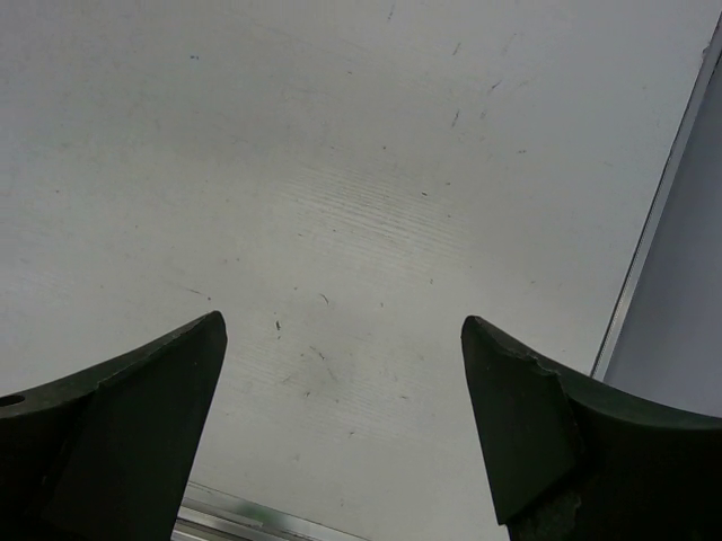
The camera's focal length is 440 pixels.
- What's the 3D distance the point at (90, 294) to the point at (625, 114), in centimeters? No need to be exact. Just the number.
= 48
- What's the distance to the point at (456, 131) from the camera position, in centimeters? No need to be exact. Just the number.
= 37
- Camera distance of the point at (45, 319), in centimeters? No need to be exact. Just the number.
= 37
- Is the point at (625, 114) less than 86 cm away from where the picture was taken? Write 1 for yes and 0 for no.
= 1
